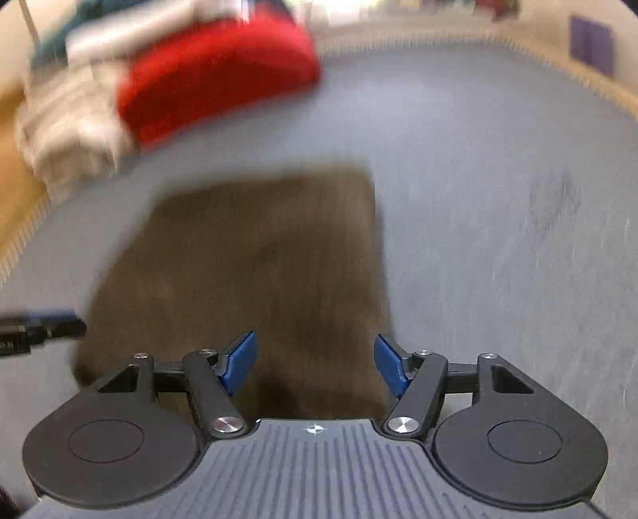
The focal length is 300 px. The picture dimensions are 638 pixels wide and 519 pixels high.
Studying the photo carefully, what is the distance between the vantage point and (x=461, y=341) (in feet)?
0.559

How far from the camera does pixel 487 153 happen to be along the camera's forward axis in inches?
11.81

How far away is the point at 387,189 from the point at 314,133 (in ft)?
0.731

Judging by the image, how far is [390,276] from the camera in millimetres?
223

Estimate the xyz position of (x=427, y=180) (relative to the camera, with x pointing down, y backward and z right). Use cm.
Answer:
(-9.4, -29.4, 11.2)

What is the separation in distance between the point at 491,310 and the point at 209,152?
57.4 centimetres

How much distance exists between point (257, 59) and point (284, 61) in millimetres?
65

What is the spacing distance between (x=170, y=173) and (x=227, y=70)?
11.62 inches

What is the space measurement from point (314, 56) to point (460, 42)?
72.7cm

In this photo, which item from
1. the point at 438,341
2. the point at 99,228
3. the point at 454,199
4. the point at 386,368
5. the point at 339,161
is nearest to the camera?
the point at 386,368

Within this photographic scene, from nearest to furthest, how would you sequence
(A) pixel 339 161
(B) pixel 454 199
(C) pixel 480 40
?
(B) pixel 454 199 → (A) pixel 339 161 → (C) pixel 480 40

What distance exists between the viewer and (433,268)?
0.708 ft

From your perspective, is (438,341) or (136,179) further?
(136,179)

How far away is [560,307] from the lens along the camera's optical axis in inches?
6.19

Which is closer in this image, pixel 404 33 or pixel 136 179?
pixel 136 179

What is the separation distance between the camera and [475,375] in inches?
3.20

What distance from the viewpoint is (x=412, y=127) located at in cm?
38.7

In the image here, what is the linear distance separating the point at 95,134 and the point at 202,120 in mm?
340

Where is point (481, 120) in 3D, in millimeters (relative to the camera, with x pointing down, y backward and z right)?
(-219, -359, 237)

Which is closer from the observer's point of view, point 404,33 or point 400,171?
point 400,171

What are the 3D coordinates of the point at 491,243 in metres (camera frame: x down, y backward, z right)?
(-0.021, -0.215, 0.138)

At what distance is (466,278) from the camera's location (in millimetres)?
201

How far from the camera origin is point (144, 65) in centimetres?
59.5
